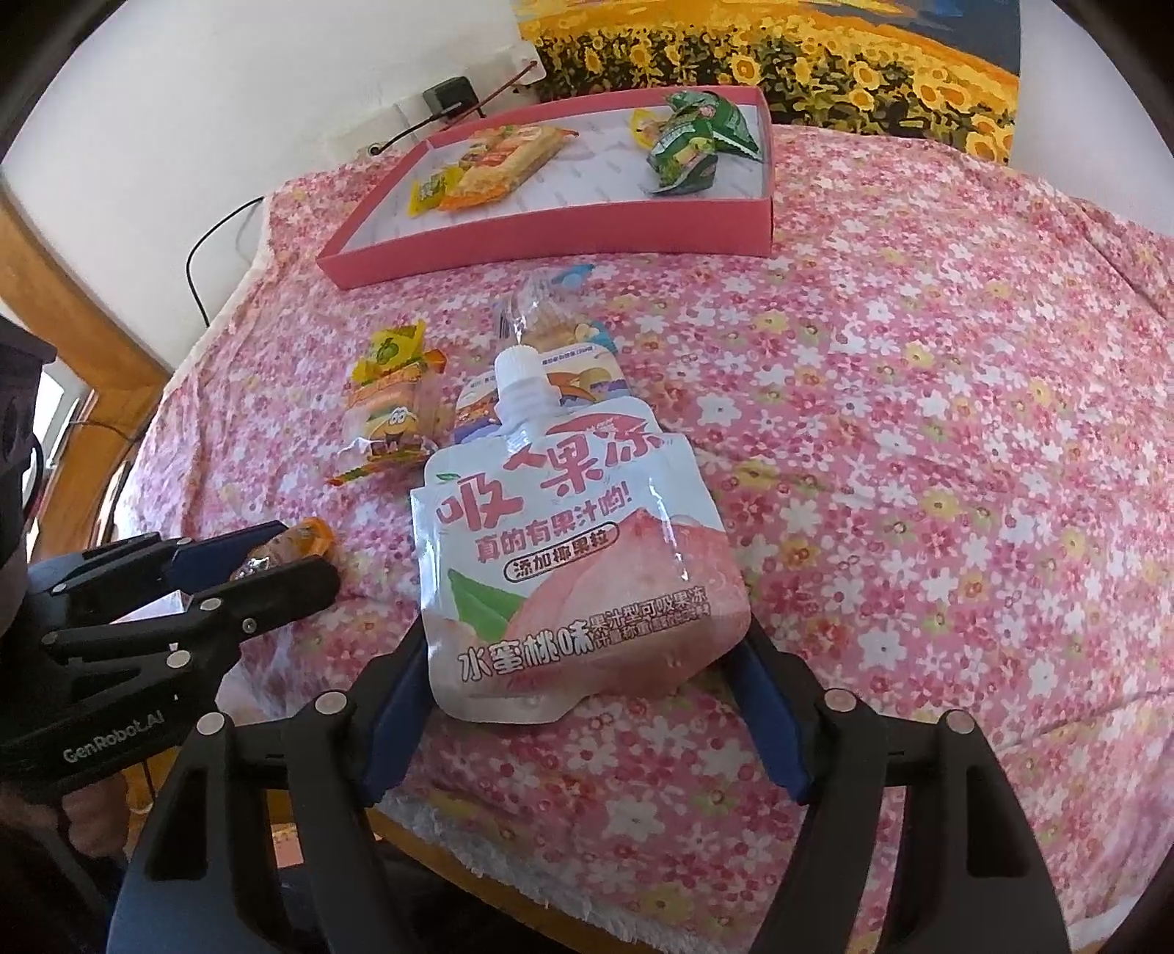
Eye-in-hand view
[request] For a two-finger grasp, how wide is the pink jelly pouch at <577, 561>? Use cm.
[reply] 6.8 cm
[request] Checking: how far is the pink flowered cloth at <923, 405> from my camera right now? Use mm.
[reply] 122 mm
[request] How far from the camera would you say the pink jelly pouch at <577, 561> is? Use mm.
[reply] 94 mm
